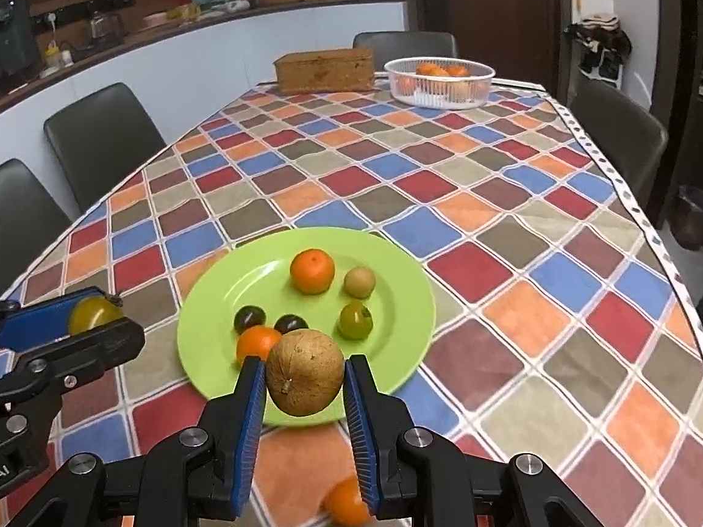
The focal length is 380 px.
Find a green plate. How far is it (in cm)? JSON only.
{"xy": [253, 275], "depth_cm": 36.6}
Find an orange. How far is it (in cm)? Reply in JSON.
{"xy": [314, 269], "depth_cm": 32.7}
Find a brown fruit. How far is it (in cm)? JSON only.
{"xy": [303, 368], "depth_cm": 10.4}
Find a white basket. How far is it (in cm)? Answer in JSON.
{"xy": [456, 93], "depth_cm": 68.3}
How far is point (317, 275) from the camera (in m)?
0.326
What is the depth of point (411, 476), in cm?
6.5
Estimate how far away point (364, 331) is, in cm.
28.6
